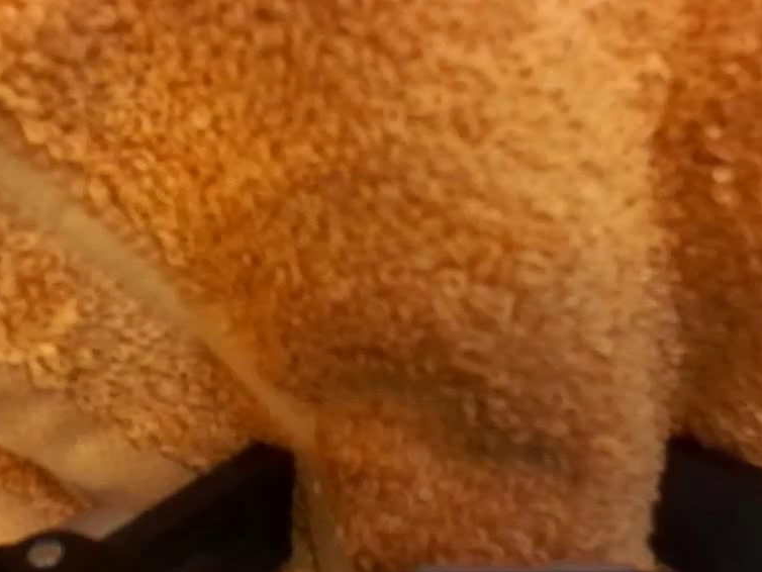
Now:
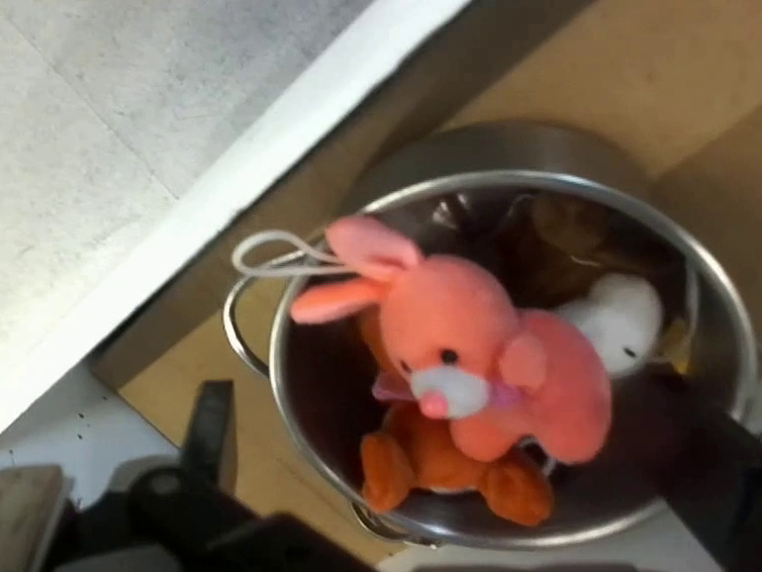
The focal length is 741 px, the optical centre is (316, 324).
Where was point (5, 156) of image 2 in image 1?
out of view
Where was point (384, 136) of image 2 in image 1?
out of view
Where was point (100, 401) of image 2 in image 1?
out of view
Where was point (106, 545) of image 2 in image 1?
on the gripper
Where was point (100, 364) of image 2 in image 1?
out of view
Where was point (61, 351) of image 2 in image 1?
out of view
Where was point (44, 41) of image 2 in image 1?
out of view
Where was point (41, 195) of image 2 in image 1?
out of view
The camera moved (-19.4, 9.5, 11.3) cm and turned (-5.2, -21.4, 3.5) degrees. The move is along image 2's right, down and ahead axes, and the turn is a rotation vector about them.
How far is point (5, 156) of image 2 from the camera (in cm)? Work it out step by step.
In image 1: out of view, so can't triangulate
Estimated depth ≈ 87.5 cm
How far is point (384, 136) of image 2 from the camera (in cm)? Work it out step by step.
In image 1: out of view, so can't triangulate
Estimated depth ≈ 22.9 cm
